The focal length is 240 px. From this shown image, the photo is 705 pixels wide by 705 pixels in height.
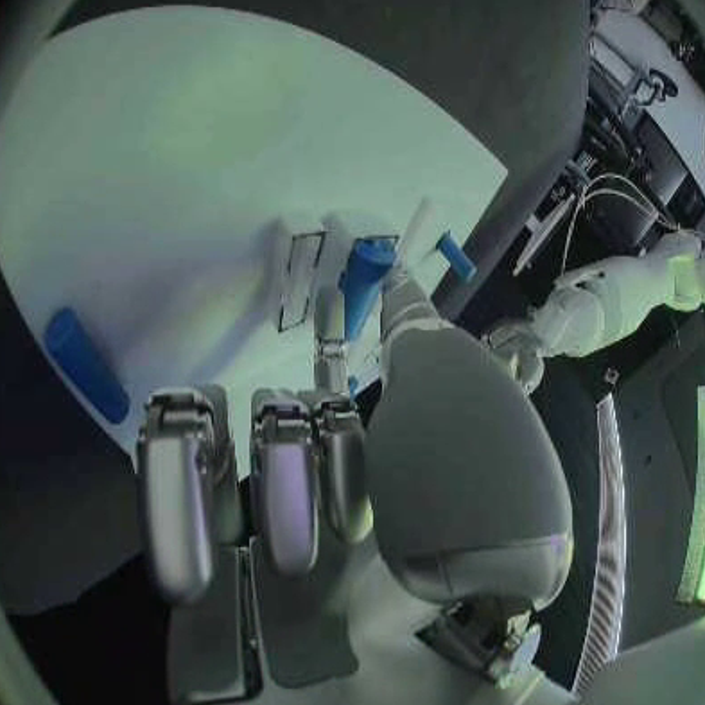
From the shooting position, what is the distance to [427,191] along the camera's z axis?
0.17 metres

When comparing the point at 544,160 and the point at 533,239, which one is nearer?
the point at 544,160

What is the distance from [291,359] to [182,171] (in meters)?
0.15

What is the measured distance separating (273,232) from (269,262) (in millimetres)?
15

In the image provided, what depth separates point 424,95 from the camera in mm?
104

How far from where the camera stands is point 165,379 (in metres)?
0.11

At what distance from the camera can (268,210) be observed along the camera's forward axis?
10.1 centimetres

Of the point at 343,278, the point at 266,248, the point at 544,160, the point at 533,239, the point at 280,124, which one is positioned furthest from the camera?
the point at 533,239

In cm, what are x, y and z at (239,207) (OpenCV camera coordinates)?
(-4.8, -4.9, 9.0)

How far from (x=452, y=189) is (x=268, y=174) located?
0.17 metres

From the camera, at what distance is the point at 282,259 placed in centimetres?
11.8

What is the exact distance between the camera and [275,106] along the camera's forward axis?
7.1 centimetres

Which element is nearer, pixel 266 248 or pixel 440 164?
pixel 266 248

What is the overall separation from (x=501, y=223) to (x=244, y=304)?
0.44m

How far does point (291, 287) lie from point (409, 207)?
10.2cm

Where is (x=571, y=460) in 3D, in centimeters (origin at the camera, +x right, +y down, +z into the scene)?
(172.5, 67.7, 133.9)

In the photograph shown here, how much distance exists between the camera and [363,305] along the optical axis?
0.496 ft

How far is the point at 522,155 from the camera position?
0.744ft

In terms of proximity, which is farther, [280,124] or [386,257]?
[386,257]

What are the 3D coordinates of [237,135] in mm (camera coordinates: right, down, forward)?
(-43, -64, 70)

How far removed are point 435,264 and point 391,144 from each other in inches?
6.66

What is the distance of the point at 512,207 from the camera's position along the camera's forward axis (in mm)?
344

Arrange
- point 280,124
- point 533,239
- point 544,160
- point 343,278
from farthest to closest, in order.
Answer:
point 533,239
point 544,160
point 343,278
point 280,124
